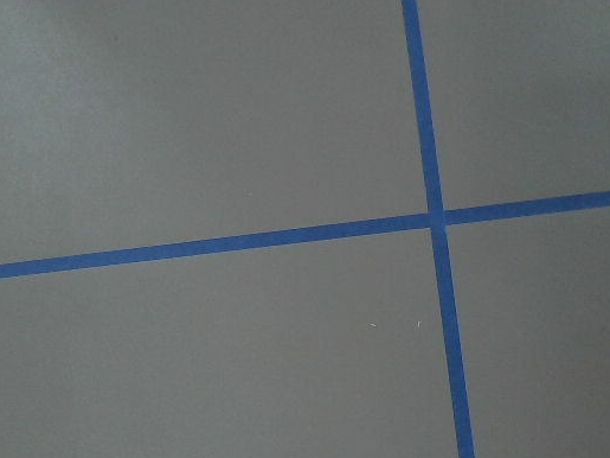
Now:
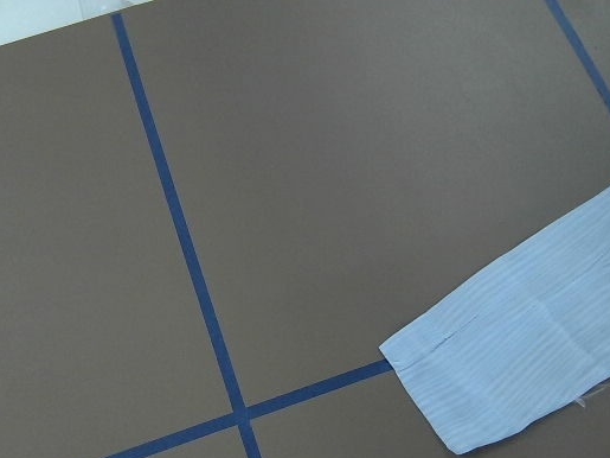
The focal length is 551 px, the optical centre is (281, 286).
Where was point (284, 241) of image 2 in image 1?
[533, 22]
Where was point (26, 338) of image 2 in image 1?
[208, 84]
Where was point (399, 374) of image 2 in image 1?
out of view
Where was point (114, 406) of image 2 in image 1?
[294, 178]
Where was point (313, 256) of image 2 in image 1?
[565, 47]
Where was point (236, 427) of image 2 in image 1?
[428, 230]
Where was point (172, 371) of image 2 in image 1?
[366, 153]
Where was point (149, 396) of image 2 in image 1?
[336, 175]
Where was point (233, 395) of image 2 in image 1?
[432, 194]
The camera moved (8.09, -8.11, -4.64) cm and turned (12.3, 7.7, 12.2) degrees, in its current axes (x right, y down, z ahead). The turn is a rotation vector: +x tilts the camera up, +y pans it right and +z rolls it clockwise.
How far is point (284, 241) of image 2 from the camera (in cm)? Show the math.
Match in image 1: (533, 22)
Lens distortion: small
With the camera's turn undone = (533, 22) rotated by (-12.3, -7.7, -12.2) degrees = (391, 130)
Shift in y = 130 - 241 = -111 px
Pixels from centre = 130 - 286 = -156 px
Depth = (focal length · move down - pixels from centre · move ahead) / shift = (551 · (-8.11) - (-156) · (-4.64)) / (-111) = (-4468.61 - 723.84) / (-111) = -5192.45 / (-111) = 46.8 cm
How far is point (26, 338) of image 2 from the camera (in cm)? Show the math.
Match in image 1: (208, 84)
Lens distortion: small
With the camera's turn undone = (208, 84) rotated by (-12.3, -7.7, -12.2) degrees = (108, 232)
Shift in y = 232 - 338 = -106 px
Pixels from centre = 232 - 286 = -54 px
Depth = (focal length · move down - pixels from centre · move ahead) / shift = (551 · (-8.11) - (-54) · (-4.64)) / (-106) = (-4468.61 - 250.56) / (-106) = -4719.17 / (-106) = 44.5 cm
